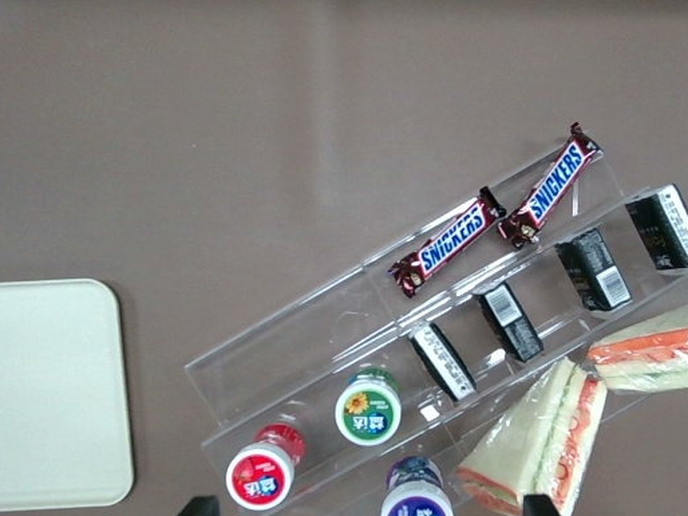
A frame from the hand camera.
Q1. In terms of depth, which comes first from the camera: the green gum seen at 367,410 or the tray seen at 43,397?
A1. the green gum

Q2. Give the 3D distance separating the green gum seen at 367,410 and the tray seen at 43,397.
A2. approx. 426 millimeters

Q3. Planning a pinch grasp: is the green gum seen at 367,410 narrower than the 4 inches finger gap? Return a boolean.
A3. true

